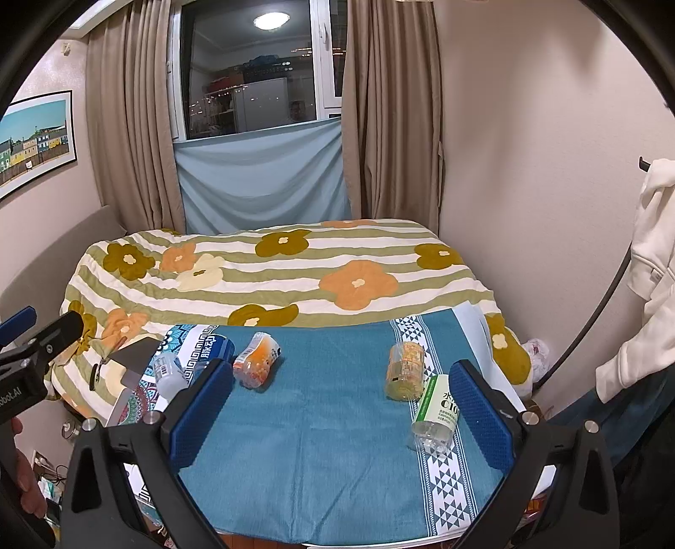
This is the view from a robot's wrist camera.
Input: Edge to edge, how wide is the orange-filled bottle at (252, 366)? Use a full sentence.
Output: For the orange-filled bottle at (252, 366), the width is 5.3cm.
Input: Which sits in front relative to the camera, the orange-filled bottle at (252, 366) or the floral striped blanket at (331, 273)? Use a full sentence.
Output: In the depth comparison of the orange-filled bottle at (252, 366) and the floral striped blanket, the closer one is the orange-filled bottle.
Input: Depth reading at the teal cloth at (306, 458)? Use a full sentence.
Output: The distance from the camera to the teal cloth at (306, 458) comes out to 30.4cm.
